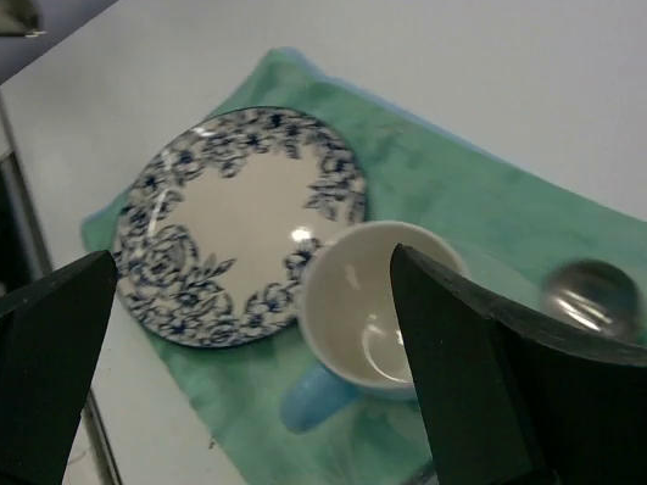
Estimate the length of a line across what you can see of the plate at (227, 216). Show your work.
Actual size ≈ 21.2 cm
Opposite edges: (157, 334), (306, 115)
Size in pixels = √((306 - 157)² + (334 - 115)²) = 265 px
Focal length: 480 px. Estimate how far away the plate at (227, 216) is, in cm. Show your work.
Distance from the camera = focal length · actual size / size in pixels = 480 · 21.2 / 265 = 38.4 cm
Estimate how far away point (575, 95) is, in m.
0.356
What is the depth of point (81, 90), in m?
0.585
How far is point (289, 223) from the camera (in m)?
0.375
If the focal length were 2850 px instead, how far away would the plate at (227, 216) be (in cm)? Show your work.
Distance from the camera = focal length · actual size / size in pixels = 2850 · 21.2 / 265 = 228.0 cm
